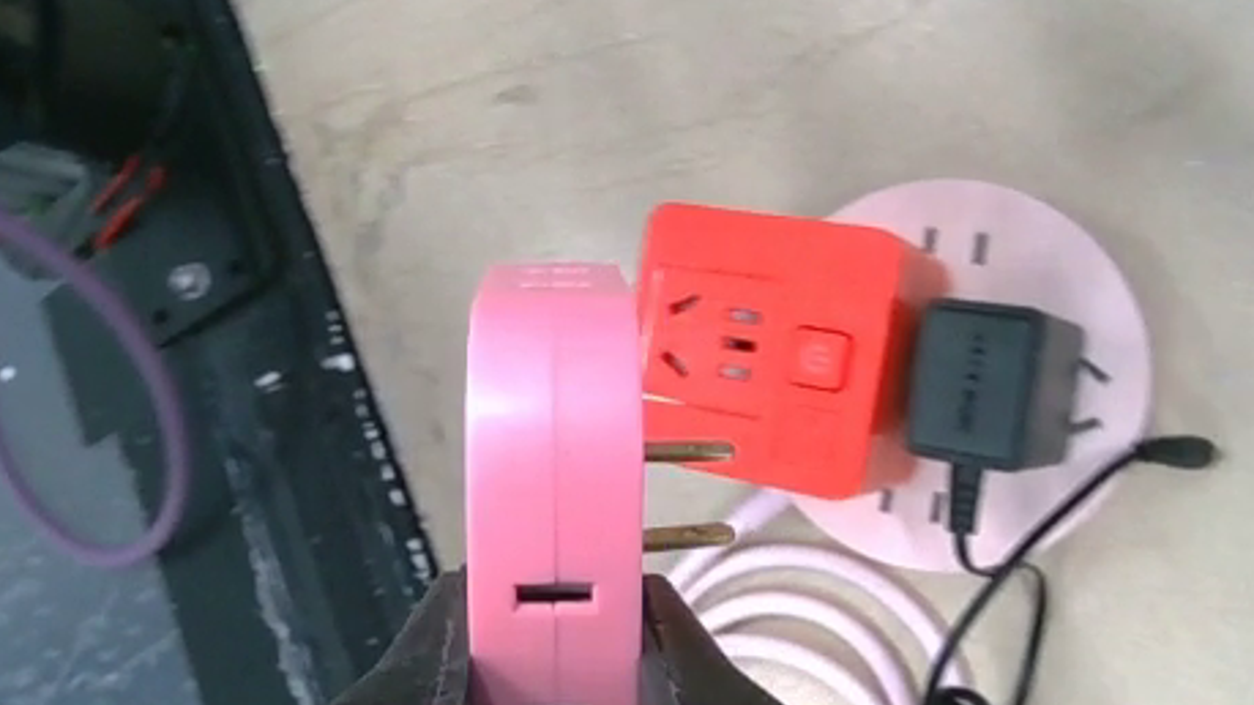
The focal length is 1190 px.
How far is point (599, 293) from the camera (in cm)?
11.7
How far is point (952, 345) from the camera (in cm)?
25.2
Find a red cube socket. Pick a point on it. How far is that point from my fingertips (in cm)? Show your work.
Where the fingertips would meet: at (561, 574), depth: about 14.8 cm
Red cube socket: at (782, 299), depth: about 25.9 cm
Forward = object depth - fingertip depth = 25.9 - 14.8 = 11.1 cm
Right of the fingertips: about 4.7 cm
Down from the fingertips: about -4.0 cm
Straight-line distance = sqrt(forward^2 + right^2 + down^2) = sqrt(11.1^2 + 4.7^2 + (-4.0)^2) = 12.7 cm
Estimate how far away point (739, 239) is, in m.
0.265
